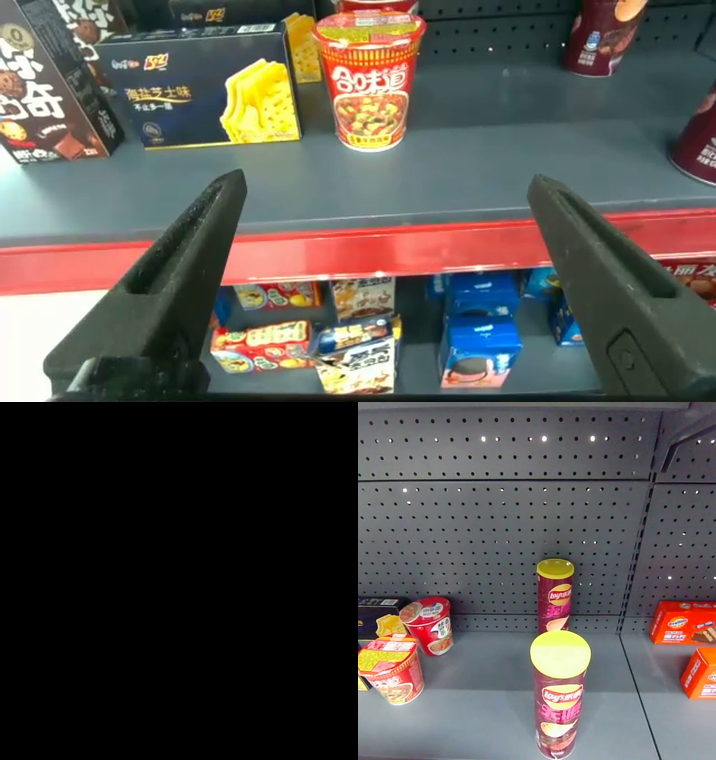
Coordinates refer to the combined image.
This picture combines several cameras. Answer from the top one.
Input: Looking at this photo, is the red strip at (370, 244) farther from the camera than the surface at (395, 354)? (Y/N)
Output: N
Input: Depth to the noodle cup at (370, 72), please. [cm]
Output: approximately 27.3 cm
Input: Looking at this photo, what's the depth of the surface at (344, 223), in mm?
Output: approximately 272 mm
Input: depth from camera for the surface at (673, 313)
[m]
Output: approximately 0.073 m
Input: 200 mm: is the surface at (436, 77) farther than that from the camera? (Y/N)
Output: Y
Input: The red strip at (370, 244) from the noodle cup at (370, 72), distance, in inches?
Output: approximately 5.0 in
